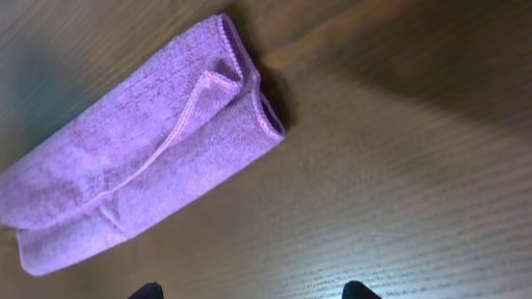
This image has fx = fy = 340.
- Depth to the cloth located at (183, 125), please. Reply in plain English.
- Somewhere near 8.6 inches.
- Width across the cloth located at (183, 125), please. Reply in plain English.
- The cloth located at (183, 125): about 3.9 inches.
